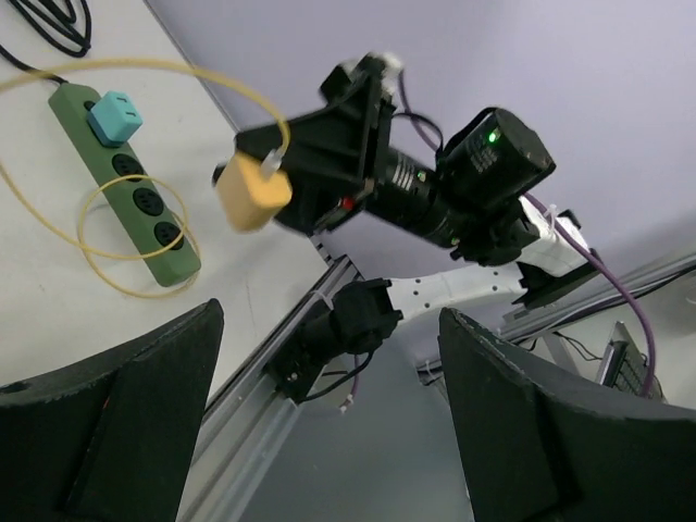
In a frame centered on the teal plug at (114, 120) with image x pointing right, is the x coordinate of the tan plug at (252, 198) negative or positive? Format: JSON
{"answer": "positive"}
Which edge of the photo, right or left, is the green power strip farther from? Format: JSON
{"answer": "right"}
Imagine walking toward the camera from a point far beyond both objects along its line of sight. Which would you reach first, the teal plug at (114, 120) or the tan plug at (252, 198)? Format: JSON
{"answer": "the teal plug"}
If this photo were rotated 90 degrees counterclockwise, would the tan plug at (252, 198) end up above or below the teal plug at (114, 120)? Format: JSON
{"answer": "above"}
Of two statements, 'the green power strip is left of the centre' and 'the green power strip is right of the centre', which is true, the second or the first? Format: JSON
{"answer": "the first"}
